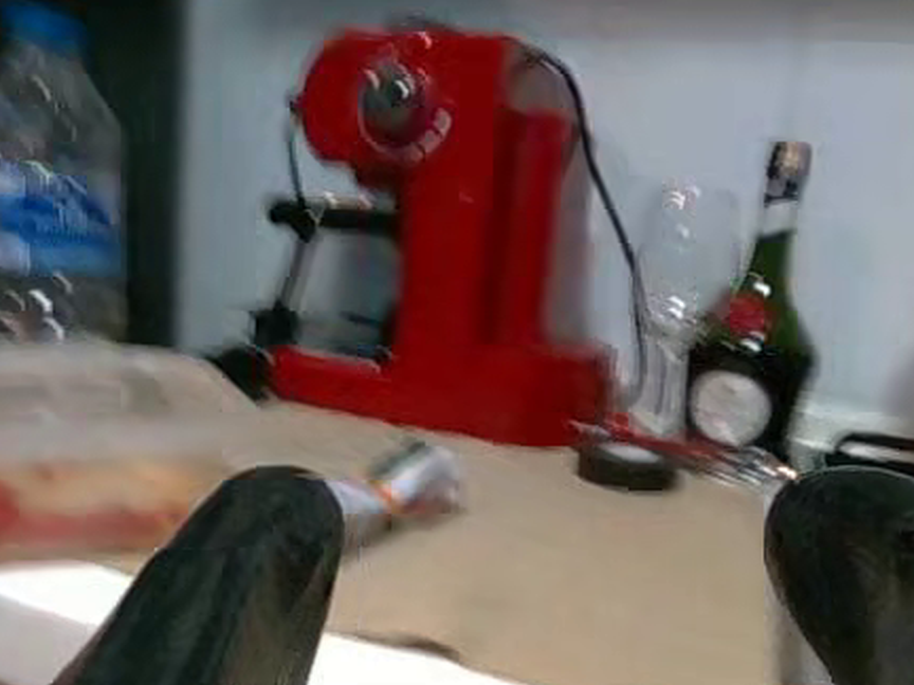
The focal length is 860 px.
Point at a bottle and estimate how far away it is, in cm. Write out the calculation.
Location: (43, 134)
Opposite edges: (40, 6), (49, 338)
Span in the image = sqrt((49 - 40)**2 + (338 - 6)**2) = 332 px
Physical span ~ 15.2 cm
Depth = focal length * physical span / span in the image = 860 * 15.2 / 332 = 39.4 cm
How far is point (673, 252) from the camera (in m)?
0.638
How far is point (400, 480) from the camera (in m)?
0.389
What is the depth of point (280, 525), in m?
0.085
